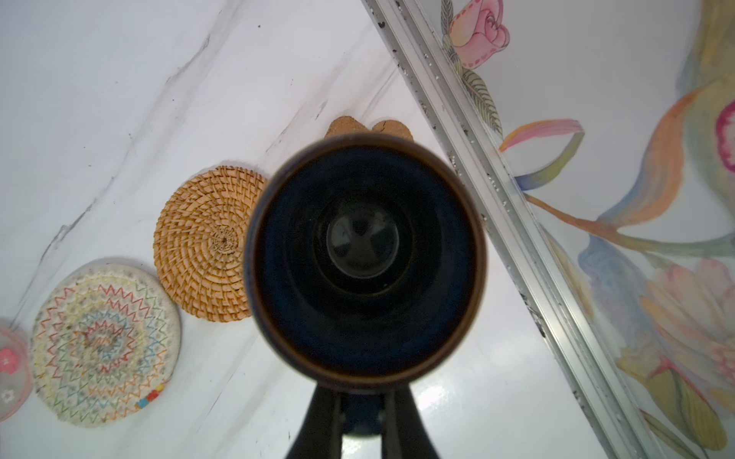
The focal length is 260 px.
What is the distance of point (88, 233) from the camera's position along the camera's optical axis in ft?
0.642

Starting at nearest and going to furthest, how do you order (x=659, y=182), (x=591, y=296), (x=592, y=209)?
1. (x=659, y=182)
2. (x=592, y=209)
3. (x=591, y=296)

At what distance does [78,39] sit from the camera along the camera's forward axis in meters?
0.209

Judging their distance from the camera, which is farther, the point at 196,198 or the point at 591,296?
the point at 591,296

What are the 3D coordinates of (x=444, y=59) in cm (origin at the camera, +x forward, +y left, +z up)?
(26.1, -8.8, 15.0)

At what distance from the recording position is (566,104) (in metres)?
0.172

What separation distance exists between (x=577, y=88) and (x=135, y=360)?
1.131ft

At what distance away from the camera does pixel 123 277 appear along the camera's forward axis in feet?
0.617

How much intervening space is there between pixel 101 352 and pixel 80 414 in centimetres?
4.2

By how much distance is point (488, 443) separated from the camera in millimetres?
186

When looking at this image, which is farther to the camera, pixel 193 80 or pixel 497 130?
pixel 497 130

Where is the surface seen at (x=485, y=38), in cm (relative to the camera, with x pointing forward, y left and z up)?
(20.8, -10.4, 13.5)

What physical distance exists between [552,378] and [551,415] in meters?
0.024

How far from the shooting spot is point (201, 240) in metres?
0.191

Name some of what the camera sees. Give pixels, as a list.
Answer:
- brown paw coaster [345, 126]
- small navy mug [366, 254]

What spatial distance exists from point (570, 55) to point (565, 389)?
21.5cm

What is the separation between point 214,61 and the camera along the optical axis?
8.19 inches

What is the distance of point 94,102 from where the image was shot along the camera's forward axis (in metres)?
0.204
